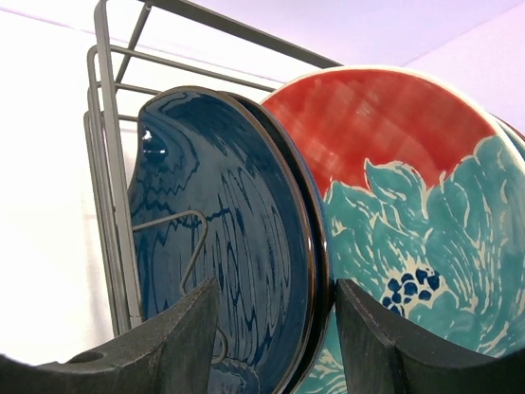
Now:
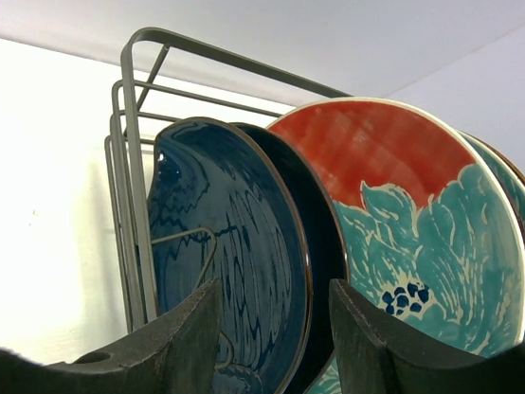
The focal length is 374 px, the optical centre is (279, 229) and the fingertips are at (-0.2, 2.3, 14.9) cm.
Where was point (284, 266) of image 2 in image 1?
[282, 251]
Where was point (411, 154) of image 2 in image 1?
[421, 128]
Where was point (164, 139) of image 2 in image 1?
[149, 113]
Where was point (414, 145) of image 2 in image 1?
[425, 117]
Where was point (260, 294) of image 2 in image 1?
[255, 282]
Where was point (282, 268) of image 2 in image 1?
[280, 254]
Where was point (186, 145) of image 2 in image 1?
[172, 119]
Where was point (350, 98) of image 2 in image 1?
[353, 67]
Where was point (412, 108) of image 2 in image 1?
[423, 75]
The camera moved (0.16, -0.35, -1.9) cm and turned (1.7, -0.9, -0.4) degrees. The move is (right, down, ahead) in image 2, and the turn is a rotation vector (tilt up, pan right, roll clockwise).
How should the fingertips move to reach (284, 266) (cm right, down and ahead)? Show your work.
Match in image 1: (282, 251)
Lens distortion: small
With the camera's turn undone = (282, 251) rotated by (-1.7, 0.9, 0.4) degrees = (288, 262)
Disparity in x = 288 - 284 = 4 px, too small to triangulate
Estimated depth ≈ 17.5 cm
Right of the camera = (x - centre x) * depth / focal length = (284 - 279) * 17.5 / 374 = 0.2 cm
Down from the camera = (y - centre y) * depth / focal length = (266 - 229) * 17.5 / 374 = 1.7 cm
Offset = (right, down, depth) - fingertips = (0.2, 1.7, 17.5) - (-0.2, 2.3, 14.9) = (0.4, -0.6, 2.6) cm
Would the fingertips close on that exact spot? no
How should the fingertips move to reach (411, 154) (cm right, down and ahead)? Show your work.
Match in image 1: (421, 128)
Lens distortion: small
With the camera's turn undone = (421, 128) rotated by (-1.7, 0.9, 0.4) degrees = (427, 140)
Disparity in x = 427 - 411 = 16 px
Pixels from centre = 427 - 279 = 148 px
Depth = (focal length * move right - pixels from centre * move ahead) / disparity = (374 * 0.16 - 148 * (-1.9)) / 16 = (59.84 - (-281.2)) / 16 = 341.04 / 16 = 21.3 cm
Right of the camera = (x - centre x) * depth / focal length = (411 - 279) * 21.3 / 374 = 7.5 cm
Down from the camera = (y - centre y) * depth / focal length = (154 - 229) * 21.3 / 374 = -4.3 cm
Offset = (right, down, depth) - fingertips = (7.5, -4.3, 21.3) - (-0.2, 2.3, 14.9) = (7.7, -6.6, 6.4) cm
Would the fingertips close on that exact spot? no
